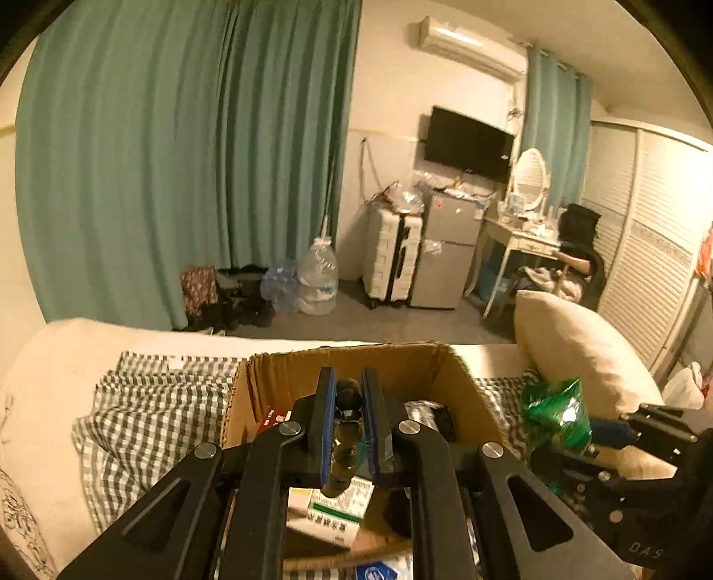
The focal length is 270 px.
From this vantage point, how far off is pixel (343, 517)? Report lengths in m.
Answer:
0.198 m.
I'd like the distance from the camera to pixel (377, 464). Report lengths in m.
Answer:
0.067 m.
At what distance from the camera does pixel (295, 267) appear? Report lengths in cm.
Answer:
180.3 cm.
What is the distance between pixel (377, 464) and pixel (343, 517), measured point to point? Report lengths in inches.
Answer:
7.9 in.
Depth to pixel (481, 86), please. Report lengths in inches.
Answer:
53.5 in.
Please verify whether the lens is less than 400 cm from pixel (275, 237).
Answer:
Yes.
